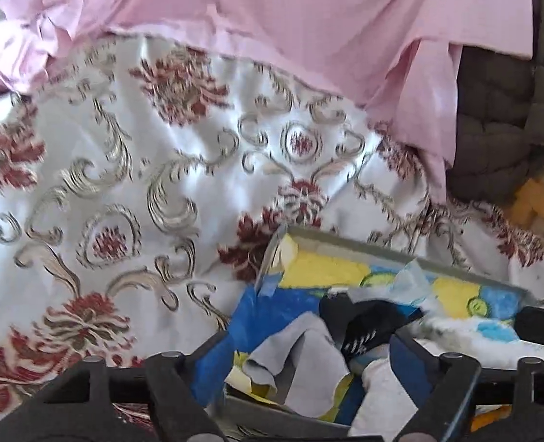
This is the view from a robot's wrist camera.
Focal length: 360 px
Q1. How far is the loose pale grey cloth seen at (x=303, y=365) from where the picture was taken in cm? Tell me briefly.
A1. The loose pale grey cloth seen at (x=303, y=365) sits 22.9 cm from the camera.

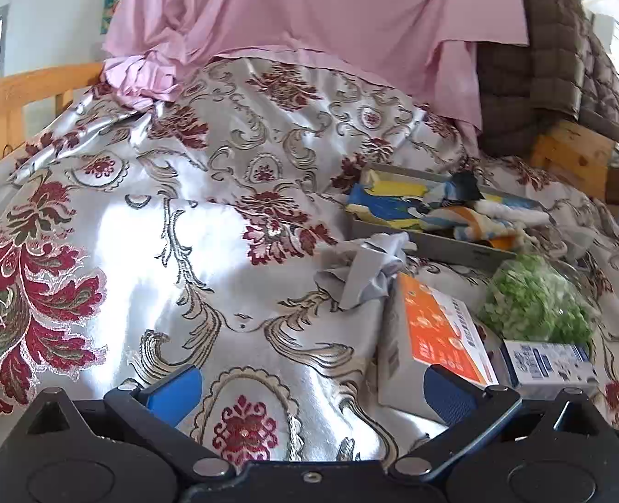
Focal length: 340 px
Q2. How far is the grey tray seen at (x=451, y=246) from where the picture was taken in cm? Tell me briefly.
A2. The grey tray seen at (x=451, y=246) sits 39.5 cm from the camera.

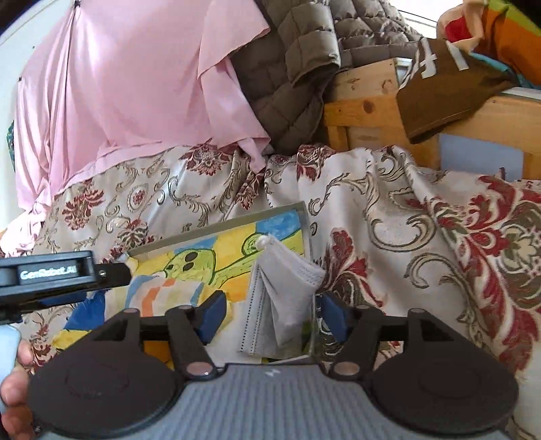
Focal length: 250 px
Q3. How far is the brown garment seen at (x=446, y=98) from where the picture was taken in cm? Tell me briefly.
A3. The brown garment seen at (x=446, y=98) sits 21.2 cm from the camera.

